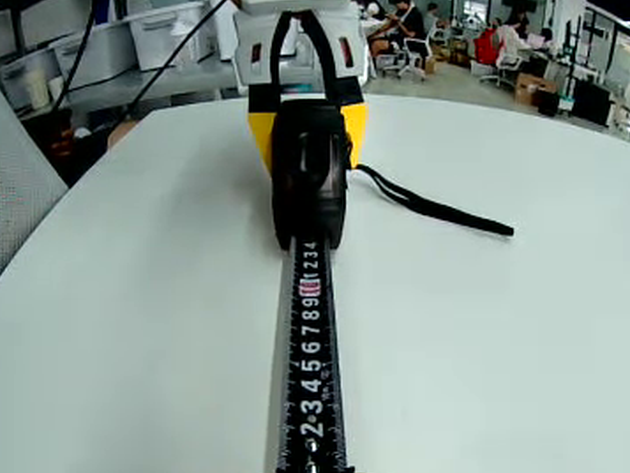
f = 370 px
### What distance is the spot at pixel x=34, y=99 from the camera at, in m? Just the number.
1.078

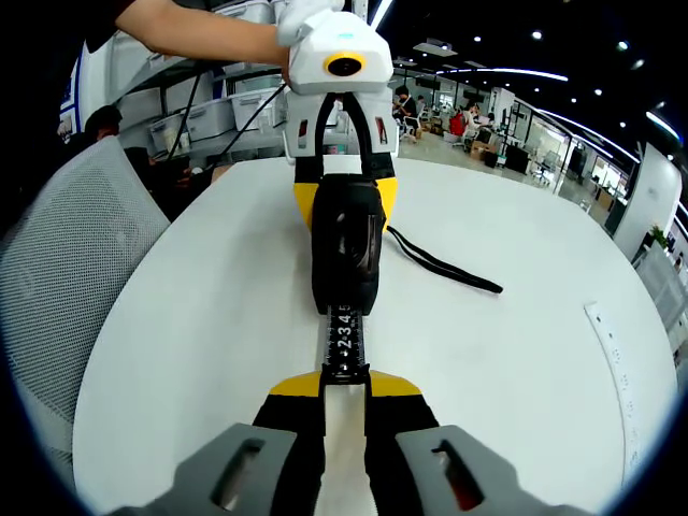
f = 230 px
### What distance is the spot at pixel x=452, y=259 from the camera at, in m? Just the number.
0.222

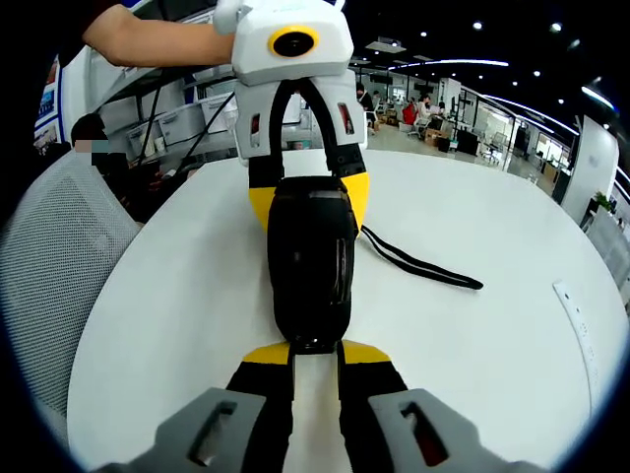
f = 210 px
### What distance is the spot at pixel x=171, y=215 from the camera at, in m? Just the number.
0.256

